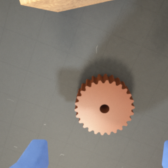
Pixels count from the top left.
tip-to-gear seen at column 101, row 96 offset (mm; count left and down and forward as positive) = [0, -17, 55]
